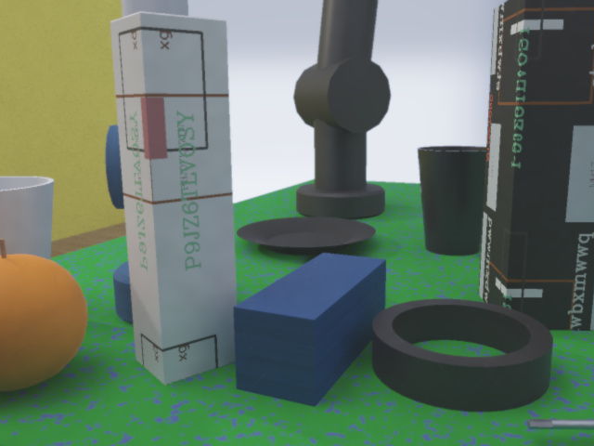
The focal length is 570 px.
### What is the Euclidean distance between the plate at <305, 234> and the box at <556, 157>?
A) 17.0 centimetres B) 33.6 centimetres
B) 33.6 centimetres

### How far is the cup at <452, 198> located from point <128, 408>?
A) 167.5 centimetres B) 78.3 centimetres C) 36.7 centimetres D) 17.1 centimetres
C) 36.7 centimetres

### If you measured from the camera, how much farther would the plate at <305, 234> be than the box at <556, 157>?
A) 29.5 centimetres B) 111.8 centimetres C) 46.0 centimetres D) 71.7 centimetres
A) 29.5 centimetres

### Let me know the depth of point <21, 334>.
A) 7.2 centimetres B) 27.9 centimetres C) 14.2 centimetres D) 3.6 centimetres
B) 27.9 centimetres

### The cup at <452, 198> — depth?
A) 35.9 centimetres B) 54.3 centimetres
B) 54.3 centimetres

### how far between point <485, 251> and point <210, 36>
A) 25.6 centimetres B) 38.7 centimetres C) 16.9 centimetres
A) 25.6 centimetres

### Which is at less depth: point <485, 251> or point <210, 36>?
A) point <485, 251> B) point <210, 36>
B) point <210, 36>

